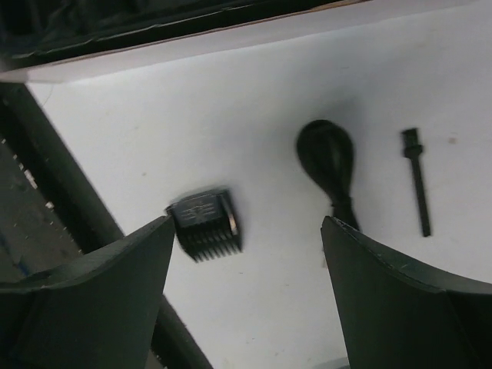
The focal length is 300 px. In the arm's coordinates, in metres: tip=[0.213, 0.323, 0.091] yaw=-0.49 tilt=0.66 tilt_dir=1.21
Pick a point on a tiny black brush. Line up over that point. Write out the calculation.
Tiny black brush: pixel (416, 181)
Where the gripper would land: (258, 186)
Offset right in the picture ≈ 0.110 m
Offset up in the picture ≈ 0.006 m
Picture right, in the arm's axes = (cos(yaw), sin(yaw)) = (cos(-0.49), sin(-0.49)) = (0.882, -0.471)
Picture up, in the arm's axes = (-sin(yaw), cos(yaw)) = (0.471, 0.882)
Move = offset right × picture right + offset up × picture up = 0.110 × (0.882, -0.471) + 0.006 × (0.471, 0.882) = (0.100, -0.047) m
New position = tip + move = (0.213, 0.323) + (0.100, -0.047) = (0.313, 0.276) m
Length of the move = √(0.100² + (-0.047)²) = 0.110 m
Lined up before moving (within 0.02 m)? 0.110 ≥ 0.02, so no
